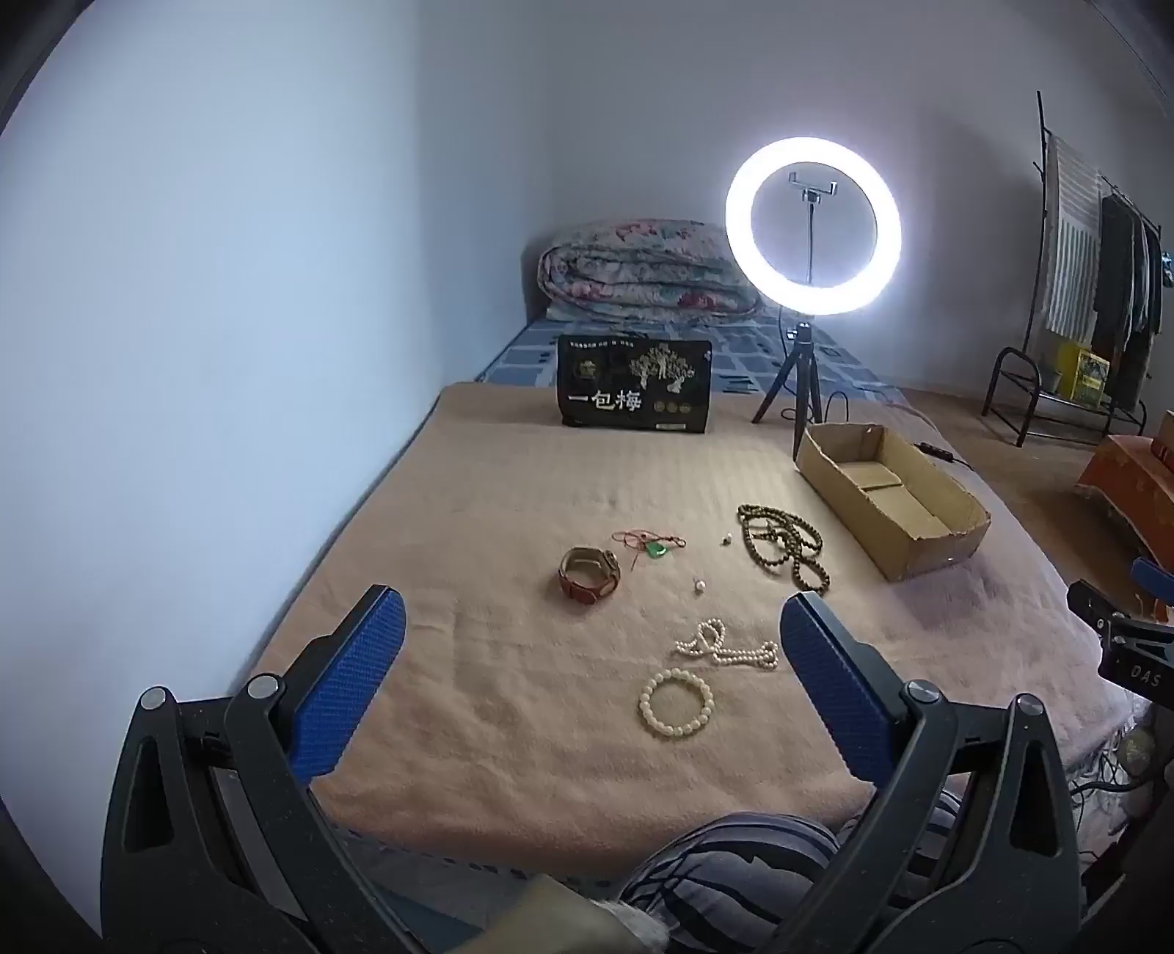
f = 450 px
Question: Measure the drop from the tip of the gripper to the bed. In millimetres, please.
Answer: The drop is 225 millimetres.

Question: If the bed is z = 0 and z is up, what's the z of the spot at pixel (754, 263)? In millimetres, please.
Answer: Its height is 260 millimetres.

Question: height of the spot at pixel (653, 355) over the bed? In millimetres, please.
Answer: Its height is 105 millimetres.

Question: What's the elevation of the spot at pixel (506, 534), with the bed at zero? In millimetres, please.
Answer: It's 0 millimetres up.

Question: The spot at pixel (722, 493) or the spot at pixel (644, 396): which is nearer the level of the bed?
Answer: It's the spot at pixel (722, 493).

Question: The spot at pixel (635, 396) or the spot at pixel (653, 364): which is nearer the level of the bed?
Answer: It's the spot at pixel (635, 396).

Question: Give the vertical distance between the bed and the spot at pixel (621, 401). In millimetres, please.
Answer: It's 33 millimetres up.

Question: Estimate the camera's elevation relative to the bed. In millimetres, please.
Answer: The camera is at 326 millimetres.

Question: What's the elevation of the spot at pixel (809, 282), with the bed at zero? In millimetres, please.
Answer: It's 247 millimetres up.

